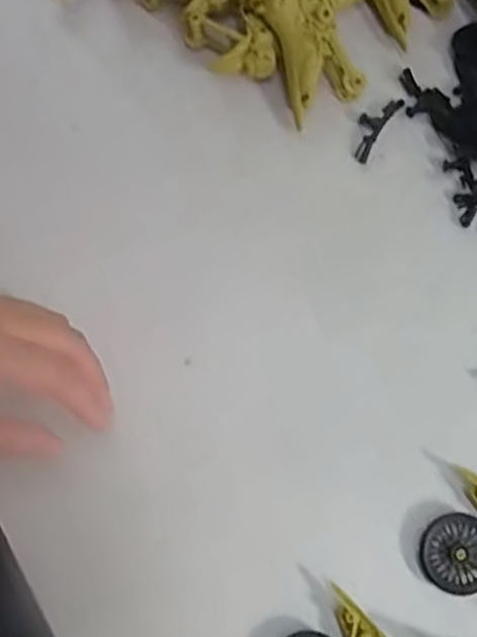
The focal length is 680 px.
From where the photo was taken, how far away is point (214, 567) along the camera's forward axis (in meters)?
0.34

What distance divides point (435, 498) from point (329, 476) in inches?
2.18

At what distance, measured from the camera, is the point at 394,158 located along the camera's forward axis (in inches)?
15.35

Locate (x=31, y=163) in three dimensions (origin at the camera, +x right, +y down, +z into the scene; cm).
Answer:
(-11.8, -9.0, 40.4)

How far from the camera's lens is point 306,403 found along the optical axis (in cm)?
36.5

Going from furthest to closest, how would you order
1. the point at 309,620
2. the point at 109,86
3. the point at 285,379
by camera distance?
the point at 109,86 → the point at 285,379 → the point at 309,620

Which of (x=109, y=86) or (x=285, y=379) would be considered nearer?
(x=285, y=379)

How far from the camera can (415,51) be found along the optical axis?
0.41 m

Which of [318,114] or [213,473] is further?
[318,114]

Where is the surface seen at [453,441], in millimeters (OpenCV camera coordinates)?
(113, 65, 350)

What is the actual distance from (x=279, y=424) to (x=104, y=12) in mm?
268

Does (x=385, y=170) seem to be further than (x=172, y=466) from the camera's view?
Yes

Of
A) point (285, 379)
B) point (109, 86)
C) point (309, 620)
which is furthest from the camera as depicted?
point (109, 86)

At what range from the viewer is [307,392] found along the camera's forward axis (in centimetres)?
36.7

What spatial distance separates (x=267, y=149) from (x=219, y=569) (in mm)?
231

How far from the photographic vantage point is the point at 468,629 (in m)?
0.33

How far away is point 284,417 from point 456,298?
11.7 cm

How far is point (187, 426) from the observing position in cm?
35.7

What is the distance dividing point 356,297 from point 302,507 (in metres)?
0.12

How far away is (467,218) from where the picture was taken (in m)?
0.38

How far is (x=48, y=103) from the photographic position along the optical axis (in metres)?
0.41

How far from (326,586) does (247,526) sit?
48mm

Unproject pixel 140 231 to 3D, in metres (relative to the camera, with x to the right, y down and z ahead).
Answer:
(-0.055, -0.050, 0.395)
